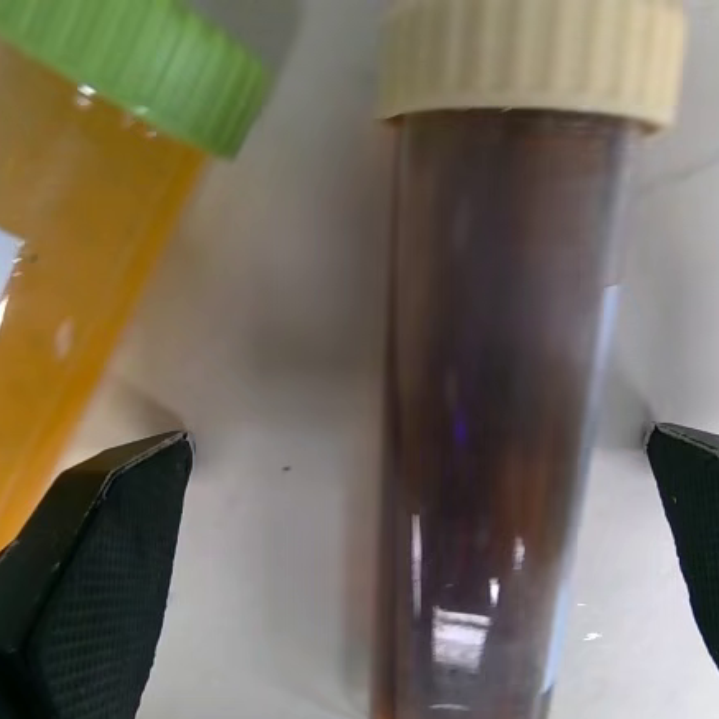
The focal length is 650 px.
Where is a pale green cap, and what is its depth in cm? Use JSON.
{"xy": [148, 56], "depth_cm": 6.7}
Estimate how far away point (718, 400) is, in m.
0.101
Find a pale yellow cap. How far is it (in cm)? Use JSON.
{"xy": [576, 56], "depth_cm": 6.5}
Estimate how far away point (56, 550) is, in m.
0.063
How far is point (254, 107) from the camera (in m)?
0.075
